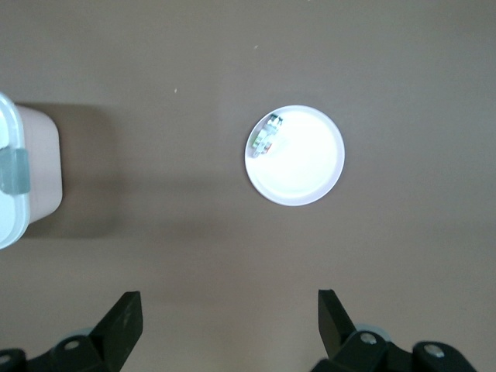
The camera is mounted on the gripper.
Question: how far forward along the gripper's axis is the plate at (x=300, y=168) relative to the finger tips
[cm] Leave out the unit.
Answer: 41.8

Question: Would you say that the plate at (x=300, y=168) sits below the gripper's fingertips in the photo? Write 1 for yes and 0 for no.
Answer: 0

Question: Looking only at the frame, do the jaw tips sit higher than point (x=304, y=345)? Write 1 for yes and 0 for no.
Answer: 1

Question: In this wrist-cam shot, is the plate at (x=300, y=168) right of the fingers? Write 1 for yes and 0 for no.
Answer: 1

